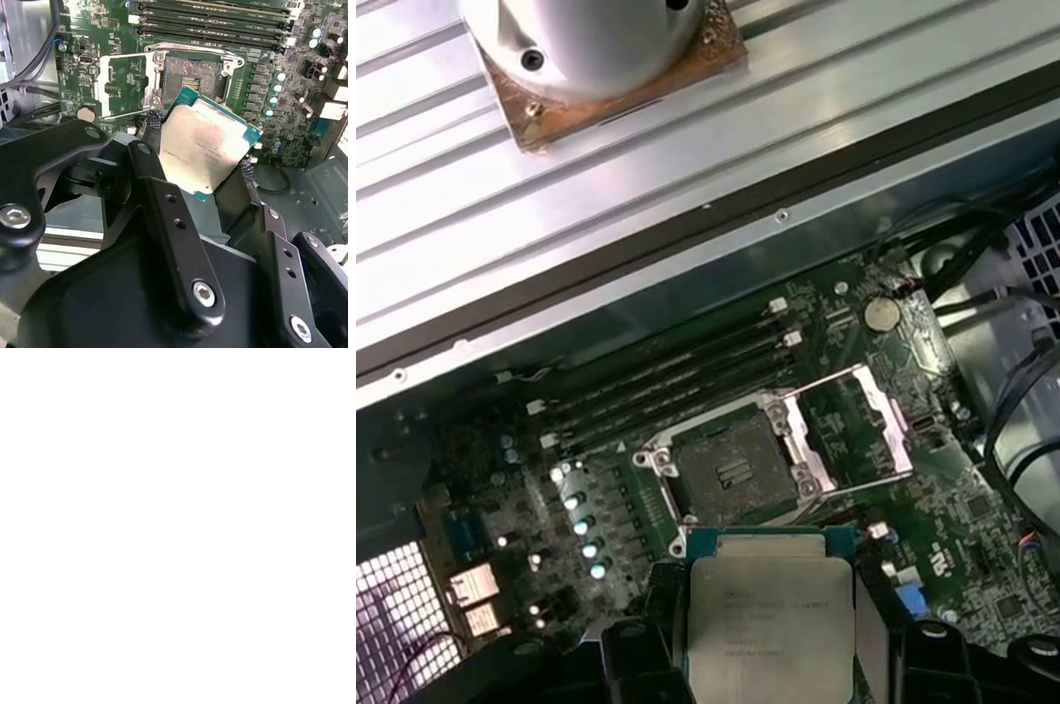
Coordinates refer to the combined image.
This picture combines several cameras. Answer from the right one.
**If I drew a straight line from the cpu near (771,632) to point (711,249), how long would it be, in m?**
~0.116 m

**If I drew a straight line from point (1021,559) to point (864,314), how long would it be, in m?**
~0.160 m

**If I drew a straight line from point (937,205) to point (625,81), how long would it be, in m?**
~0.198 m

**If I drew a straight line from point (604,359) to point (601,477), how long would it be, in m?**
~0.067 m

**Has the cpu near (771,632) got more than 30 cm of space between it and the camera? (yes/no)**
No

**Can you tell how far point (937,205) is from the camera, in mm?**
~305 mm

